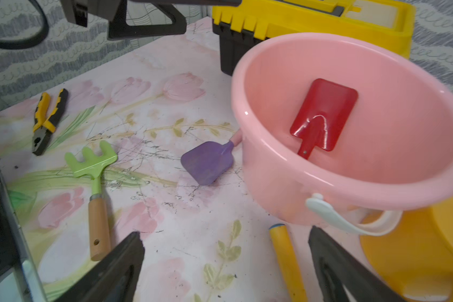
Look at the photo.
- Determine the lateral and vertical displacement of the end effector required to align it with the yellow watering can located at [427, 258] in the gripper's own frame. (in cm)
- The gripper should go 20 centimeters right and 9 centimeters down.
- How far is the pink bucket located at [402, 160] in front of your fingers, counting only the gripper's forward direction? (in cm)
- 10 centimeters from the fingertips.
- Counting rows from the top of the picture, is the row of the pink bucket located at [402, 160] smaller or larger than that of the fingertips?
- The row number is smaller for the pink bucket located at [402, 160].
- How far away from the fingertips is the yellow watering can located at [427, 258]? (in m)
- I'd put it at 0.23 meters.
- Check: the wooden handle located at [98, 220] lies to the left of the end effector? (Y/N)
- Y.
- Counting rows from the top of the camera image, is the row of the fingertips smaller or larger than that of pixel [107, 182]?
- The row number is larger for the fingertips.
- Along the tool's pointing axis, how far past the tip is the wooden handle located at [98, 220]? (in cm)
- 12 centimeters.
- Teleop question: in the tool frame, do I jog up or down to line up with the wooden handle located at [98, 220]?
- In the gripper's frame, pointing straight at the wooden handle located at [98, 220] requires the gripper to move down.
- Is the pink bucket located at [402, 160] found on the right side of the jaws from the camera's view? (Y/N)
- Y.
